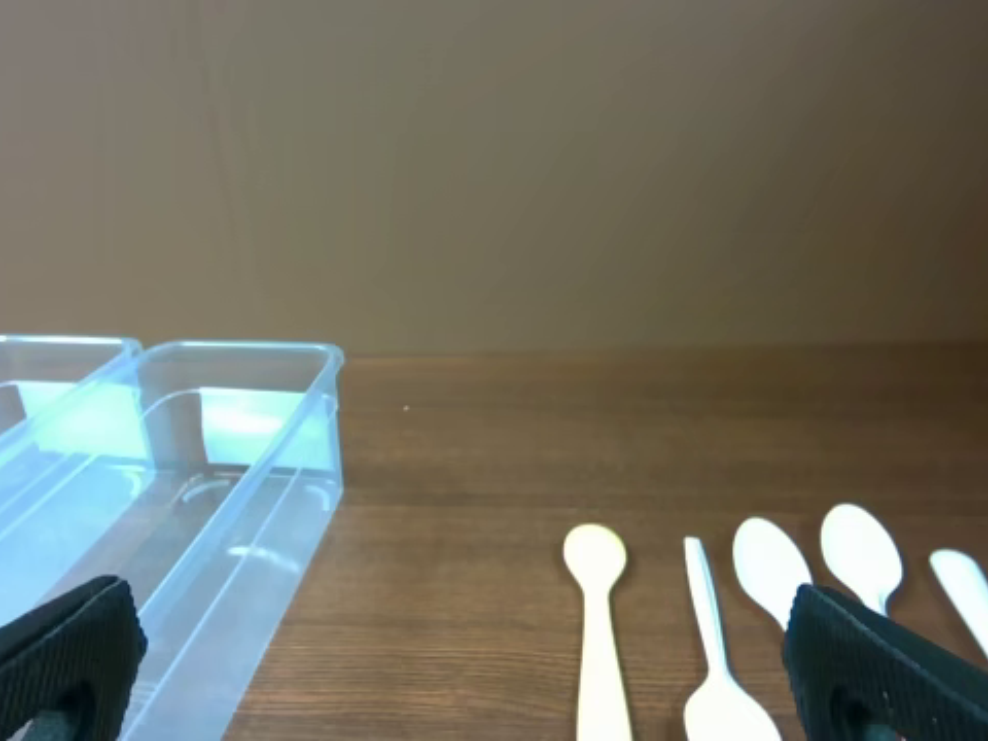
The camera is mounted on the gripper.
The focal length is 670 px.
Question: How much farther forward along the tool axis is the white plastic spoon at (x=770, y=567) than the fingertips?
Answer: 0.20 meters

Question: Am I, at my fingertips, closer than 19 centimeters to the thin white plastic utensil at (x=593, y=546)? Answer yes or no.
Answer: no

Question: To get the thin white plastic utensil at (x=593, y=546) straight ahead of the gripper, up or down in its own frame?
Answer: down

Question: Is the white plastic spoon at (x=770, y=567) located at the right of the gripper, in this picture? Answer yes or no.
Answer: yes

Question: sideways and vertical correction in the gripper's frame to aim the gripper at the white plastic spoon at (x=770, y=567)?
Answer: 0.16 meters to the right, then 0.17 meters down

